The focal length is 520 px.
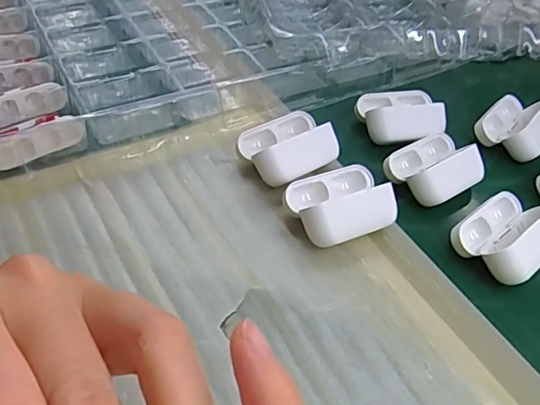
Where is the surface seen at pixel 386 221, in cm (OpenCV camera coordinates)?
(7.4, 1.2, 32.8)

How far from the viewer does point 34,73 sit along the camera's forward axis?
407 millimetres

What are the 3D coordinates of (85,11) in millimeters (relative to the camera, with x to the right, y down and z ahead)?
(-181, -187, 507)

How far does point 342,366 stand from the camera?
0.273 m

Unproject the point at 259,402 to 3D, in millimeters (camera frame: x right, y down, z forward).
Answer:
(-2, 42, 108)

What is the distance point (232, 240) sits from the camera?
0.328 m

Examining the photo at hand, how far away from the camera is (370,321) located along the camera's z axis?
28.9 centimetres

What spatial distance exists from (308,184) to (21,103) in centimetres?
22.0

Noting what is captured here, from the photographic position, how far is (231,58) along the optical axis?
0.455m

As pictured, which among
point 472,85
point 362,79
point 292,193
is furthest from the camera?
point 472,85

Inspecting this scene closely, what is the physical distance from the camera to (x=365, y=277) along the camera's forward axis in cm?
31.5

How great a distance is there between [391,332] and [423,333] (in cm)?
1.9

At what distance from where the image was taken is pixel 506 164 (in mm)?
426

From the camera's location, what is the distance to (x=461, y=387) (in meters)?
0.268

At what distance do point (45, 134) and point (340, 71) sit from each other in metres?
0.248

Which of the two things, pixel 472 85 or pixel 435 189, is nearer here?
pixel 435 189

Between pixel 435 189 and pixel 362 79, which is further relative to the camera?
pixel 362 79

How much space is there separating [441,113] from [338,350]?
0.225 metres

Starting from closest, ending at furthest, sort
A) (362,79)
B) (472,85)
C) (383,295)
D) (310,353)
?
(310,353) → (383,295) → (362,79) → (472,85)

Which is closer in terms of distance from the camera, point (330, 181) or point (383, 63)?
point (330, 181)

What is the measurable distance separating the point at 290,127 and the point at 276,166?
53 mm

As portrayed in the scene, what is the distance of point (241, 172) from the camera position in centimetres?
37.4

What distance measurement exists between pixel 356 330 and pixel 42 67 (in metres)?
0.312
